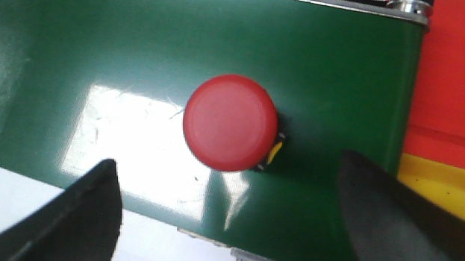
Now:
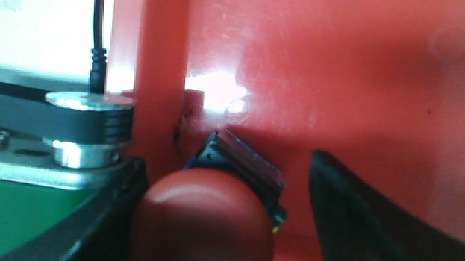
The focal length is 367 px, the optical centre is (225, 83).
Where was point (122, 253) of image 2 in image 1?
on the gripper
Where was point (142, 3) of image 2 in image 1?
out of view
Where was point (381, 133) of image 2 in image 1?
out of view
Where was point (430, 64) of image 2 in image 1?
out of view
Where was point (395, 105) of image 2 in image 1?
out of view
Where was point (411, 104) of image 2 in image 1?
out of view
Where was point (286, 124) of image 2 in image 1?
out of view
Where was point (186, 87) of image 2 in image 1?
hidden
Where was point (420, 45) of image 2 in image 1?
out of view
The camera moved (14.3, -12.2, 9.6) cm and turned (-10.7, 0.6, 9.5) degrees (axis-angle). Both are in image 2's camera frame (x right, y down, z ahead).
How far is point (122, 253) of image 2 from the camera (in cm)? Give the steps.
Match in image 1: it moves with the camera, so can't triangulate
Depth by eye ≈ 8.9 cm
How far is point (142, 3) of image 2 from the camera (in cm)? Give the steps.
Match in image 1: out of view, so can't triangulate
Depth by eye ≈ 14.6 cm
